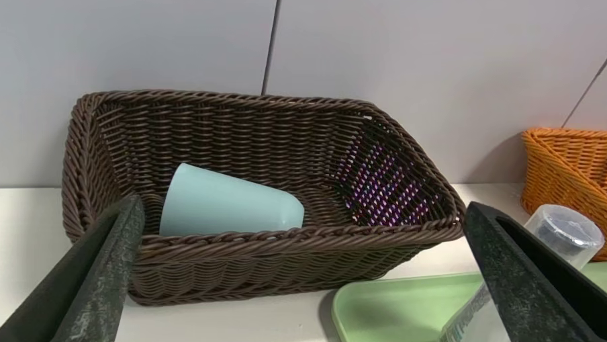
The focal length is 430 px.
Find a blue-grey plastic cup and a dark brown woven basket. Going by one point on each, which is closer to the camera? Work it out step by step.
Blue-grey plastic cup: pixel (217, 203), depth ≈ 32.4 cm
Dark brown woven basket: pixel (321, 147), depth ≈ 46.1 cm
Depths: 32.4 < 46.1
Answer: blue-grey plastic cup
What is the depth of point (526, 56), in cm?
46.1
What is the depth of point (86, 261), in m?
0.091
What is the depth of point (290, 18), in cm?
37.8
